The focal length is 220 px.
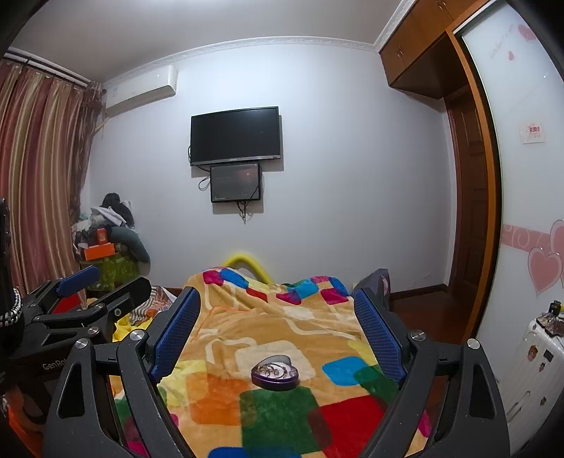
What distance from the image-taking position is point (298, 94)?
1.57m

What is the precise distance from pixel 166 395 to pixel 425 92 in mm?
2682

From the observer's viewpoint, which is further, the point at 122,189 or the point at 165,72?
the point at 122,189

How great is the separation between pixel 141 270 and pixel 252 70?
214.1 centimetres

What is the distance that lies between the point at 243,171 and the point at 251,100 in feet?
2.14

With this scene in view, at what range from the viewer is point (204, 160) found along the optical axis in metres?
1.60

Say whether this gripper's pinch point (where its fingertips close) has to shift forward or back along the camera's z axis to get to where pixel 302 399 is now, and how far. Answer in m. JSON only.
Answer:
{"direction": "forward", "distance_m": 0.204}

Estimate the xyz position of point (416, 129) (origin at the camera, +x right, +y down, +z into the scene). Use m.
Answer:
(1.345, -0.980, 1.568)

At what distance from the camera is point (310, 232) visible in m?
1.74

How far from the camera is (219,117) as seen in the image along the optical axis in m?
1.54

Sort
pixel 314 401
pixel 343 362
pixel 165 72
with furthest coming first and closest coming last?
1. pixel 165 72
2. pixel 343 362
3. pixel 314 401

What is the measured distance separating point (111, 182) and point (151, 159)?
55.2 centimetres

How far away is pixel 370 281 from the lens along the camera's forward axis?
1.60 metres

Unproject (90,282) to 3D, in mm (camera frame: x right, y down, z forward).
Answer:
(-198, 53, 166)

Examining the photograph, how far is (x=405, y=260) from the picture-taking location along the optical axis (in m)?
1.76

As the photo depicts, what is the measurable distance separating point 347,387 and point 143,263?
2.04 meters

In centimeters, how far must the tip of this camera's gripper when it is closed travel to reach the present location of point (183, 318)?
5.7

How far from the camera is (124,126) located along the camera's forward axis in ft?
5.37

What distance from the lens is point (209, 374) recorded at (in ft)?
1.28

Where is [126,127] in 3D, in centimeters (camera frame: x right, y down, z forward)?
(-149.9, -107.0, 164.0)

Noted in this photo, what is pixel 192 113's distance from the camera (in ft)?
5.30

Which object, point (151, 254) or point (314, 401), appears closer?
point (314, 401)

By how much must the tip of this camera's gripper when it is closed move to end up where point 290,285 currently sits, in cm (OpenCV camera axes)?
(8.4, 23.7, 98.8)

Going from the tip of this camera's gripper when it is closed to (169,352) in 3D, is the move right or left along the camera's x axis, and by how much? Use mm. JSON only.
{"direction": "left", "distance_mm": 52}

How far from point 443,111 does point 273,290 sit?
2.39 metres

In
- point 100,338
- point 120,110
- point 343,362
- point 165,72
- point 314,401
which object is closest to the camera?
point 100,338
